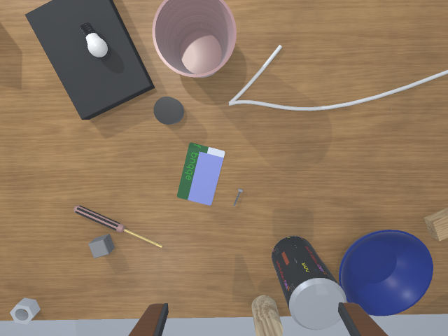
1. What's the distance to the block at (102,245) from the camera position? Use a full sentence.
By my estimate, the block at (102,245) is 39.8 centimetres from the camera.
2. Estimate the camera's range to the bolt at (240,190). Use a full sentence.
From the lens, the bolt at (240,190) is about 40.2 centimetres away.
3. State how much farther from the camera the screwdriver at (108,222) is than the can at (306,283). Use a full sentence.
The front-to-back separation from the can at (306,283) back to the screwdriver at (108,222) is 10.1 centimetres.
4. Tell me how far into the scene the card at (200,173) sits, measured from the camera. Use a full sentence.
The camera sees the card at (200,173) at a depth of 40.4 centimetres.
